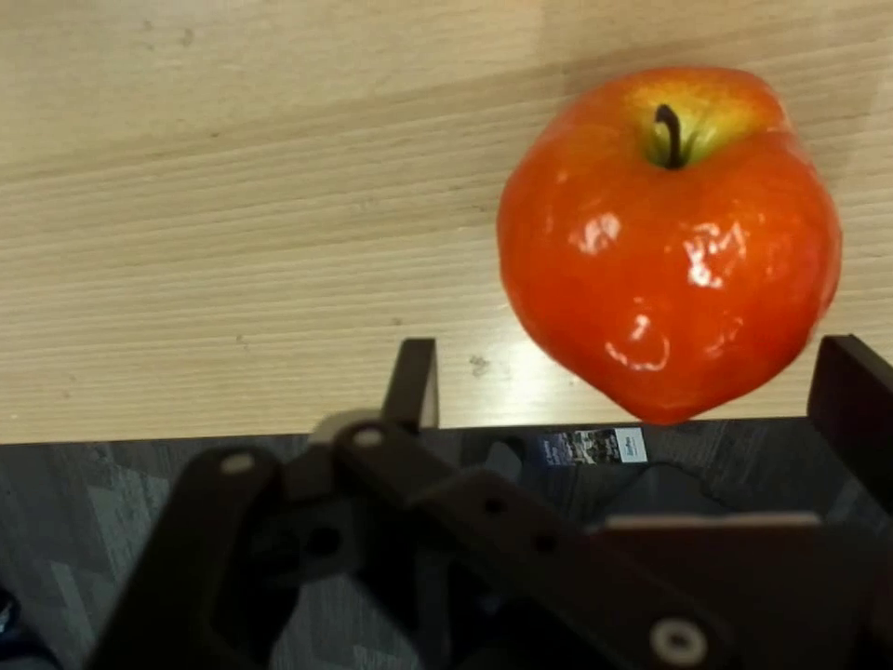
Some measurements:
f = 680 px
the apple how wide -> Approx. 7.1 cm.
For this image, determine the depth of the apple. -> Approx. 13.4 cm.
